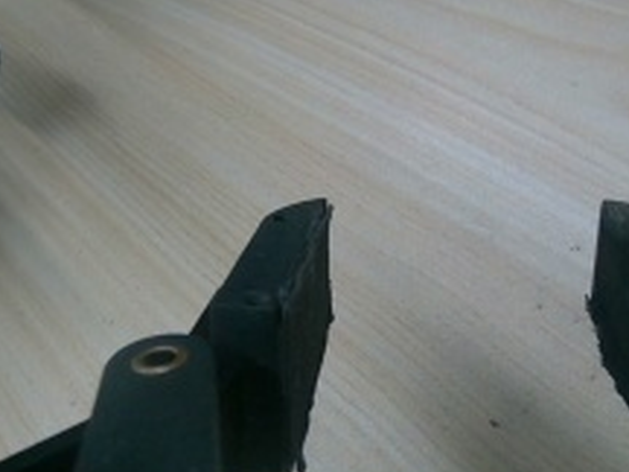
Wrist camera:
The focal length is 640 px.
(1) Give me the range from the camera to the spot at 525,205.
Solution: 15.2 centimetres
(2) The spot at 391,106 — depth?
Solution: 18.2 centimetres
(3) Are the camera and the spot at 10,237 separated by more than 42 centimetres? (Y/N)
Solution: N
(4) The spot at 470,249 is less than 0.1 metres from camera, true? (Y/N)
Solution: N
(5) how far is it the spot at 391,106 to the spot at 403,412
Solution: 8.8 centimetres
